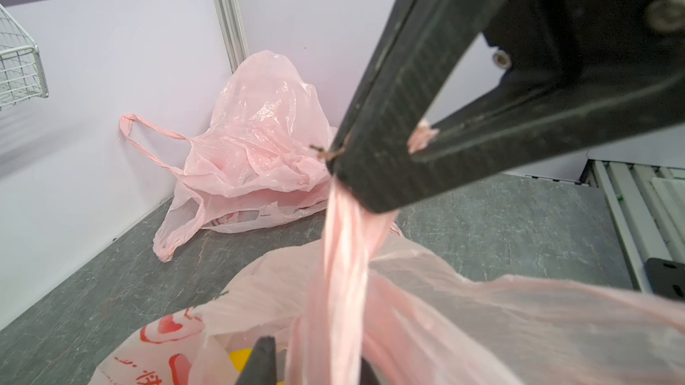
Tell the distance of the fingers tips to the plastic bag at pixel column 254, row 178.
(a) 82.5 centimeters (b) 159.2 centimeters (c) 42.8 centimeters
(c)

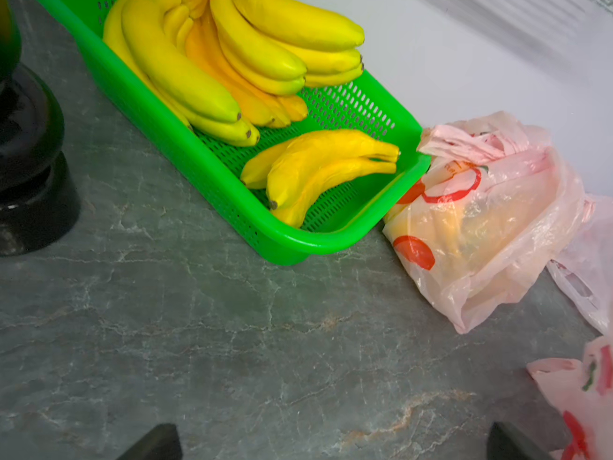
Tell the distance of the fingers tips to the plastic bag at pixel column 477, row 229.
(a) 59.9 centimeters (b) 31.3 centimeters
(b)

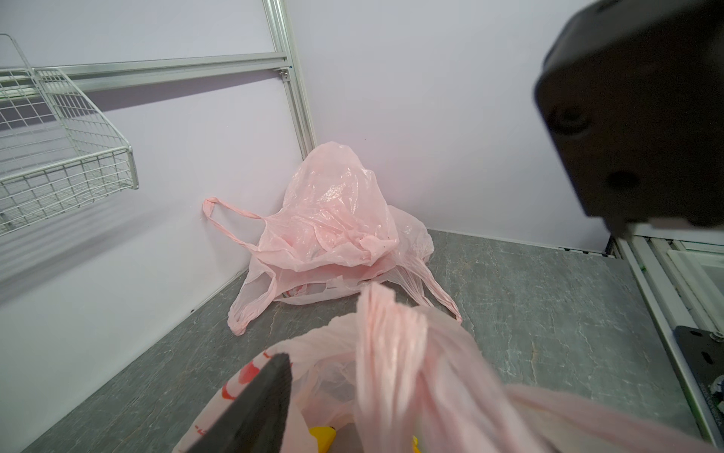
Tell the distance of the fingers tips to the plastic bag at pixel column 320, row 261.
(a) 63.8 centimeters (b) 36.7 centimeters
(b)

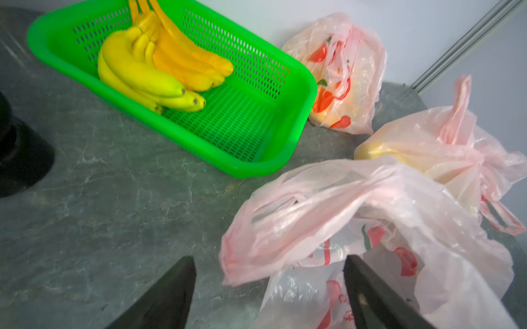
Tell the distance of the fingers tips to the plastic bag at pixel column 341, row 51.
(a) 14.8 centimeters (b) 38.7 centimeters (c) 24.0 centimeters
(b)

